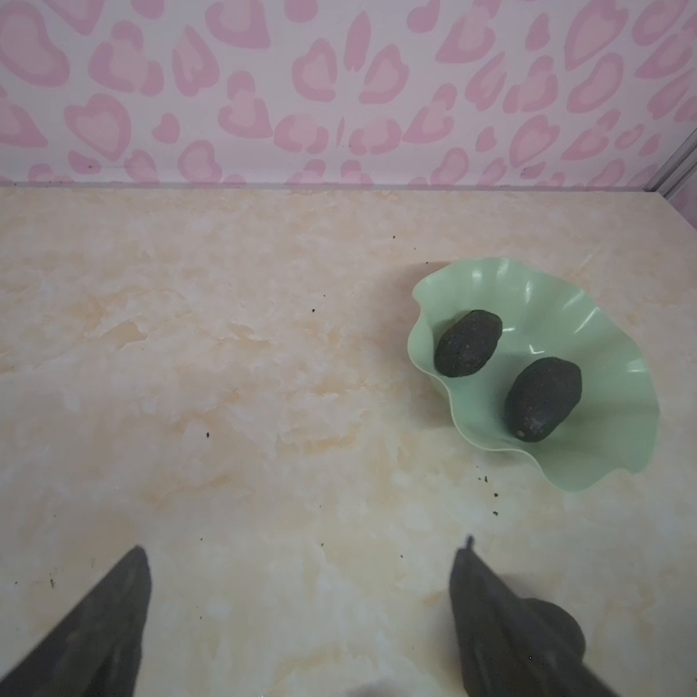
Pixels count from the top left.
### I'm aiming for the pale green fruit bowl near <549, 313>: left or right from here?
Right

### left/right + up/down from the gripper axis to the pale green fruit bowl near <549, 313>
267mm to the right / 65mm down

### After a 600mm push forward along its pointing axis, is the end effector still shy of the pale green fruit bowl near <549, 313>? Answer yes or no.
No

